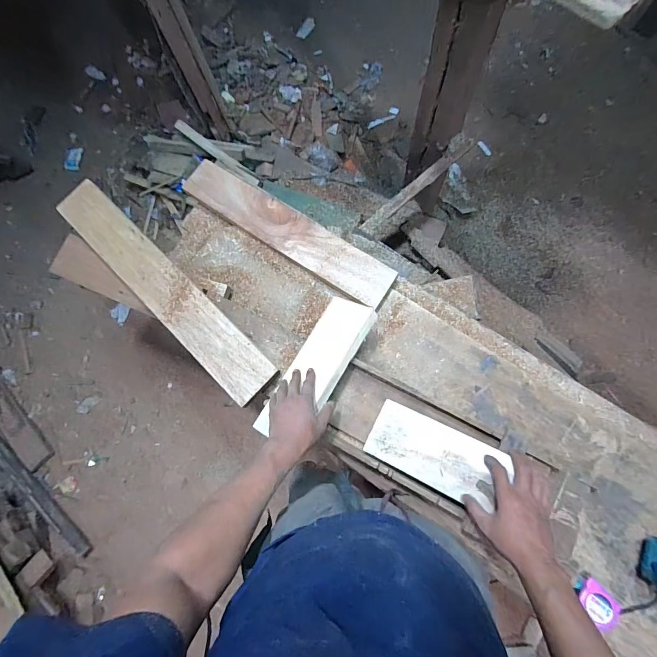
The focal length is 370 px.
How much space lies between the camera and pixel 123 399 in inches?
60.30

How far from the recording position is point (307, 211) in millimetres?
1341

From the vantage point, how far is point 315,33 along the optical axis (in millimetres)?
2014

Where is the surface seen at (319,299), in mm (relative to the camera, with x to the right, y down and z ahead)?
(-21, -69, 865)

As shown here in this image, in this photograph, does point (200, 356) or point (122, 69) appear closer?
point (200, 356)

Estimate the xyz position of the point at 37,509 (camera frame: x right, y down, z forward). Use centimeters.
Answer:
(-111.5, 69.7, 141.6)

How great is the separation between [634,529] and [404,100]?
193.4 cm

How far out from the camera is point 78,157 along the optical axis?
186.7cm

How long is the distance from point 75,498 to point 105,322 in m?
0.71

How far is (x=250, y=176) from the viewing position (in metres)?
1.44

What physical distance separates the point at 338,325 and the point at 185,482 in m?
1.06

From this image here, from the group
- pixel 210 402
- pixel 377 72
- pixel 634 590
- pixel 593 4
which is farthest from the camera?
pixel 377 72

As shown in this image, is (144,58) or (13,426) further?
(144,58)

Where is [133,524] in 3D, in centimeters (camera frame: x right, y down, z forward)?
(-73.8, 74.7, 139.4)

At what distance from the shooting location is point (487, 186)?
176.4 centimetres

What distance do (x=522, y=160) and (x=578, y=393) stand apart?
62.00 inches

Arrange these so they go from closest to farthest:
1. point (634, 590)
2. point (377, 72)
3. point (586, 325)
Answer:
point (634, 590)
point (586, 325)
point (377, 72)

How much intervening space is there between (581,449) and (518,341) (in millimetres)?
528

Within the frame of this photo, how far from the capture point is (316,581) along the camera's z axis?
0.35 m

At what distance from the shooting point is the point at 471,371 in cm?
78.6

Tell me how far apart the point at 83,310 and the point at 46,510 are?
2.655 feet

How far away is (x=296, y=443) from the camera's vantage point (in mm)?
580

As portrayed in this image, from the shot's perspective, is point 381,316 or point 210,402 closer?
point 381,316
